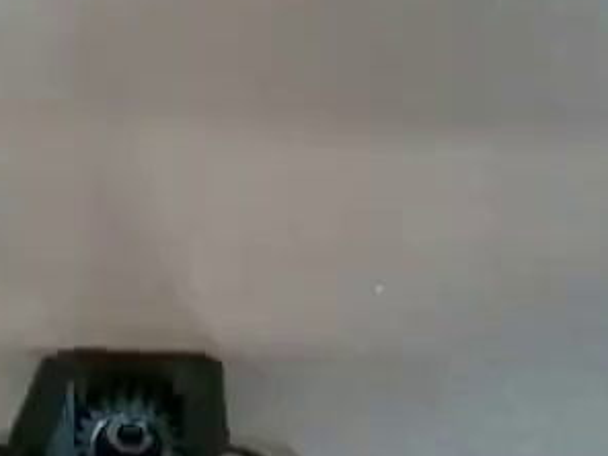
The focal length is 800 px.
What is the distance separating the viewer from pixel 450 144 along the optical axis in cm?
15.3

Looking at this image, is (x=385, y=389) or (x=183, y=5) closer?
(x=183, y=5)

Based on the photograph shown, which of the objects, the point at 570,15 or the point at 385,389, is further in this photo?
the point at 385,389

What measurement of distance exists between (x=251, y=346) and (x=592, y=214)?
6.9 cm

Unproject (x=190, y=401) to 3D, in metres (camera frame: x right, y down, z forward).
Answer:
(-0.019, 0.028, 0.134)

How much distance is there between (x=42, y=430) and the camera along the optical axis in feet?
0.397

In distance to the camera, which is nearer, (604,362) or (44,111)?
(44,111)

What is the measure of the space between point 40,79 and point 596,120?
4.05 inches

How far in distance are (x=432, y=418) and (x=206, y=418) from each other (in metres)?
0.058

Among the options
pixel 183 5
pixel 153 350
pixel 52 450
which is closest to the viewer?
pixel 52 450

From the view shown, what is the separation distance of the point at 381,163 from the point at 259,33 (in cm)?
3.3

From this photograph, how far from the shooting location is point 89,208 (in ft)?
0.498

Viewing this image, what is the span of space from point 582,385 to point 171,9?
0.109 m

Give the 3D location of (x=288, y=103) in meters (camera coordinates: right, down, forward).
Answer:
(-0.003, -0.023, 0.148)

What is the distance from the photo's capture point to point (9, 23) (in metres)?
0.139

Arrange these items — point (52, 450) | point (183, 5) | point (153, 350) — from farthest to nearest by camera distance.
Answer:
point (153, 350)
point (183, 5)
point (52, 450)

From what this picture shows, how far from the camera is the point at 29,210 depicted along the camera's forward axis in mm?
151

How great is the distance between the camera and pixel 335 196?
15.4 centimetres

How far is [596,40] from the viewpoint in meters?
0.149

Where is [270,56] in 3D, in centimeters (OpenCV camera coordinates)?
(-0.6, -3.2, 14.5)

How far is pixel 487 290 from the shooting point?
0.534 feet

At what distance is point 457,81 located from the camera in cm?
14.9

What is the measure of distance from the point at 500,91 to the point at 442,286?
39mm
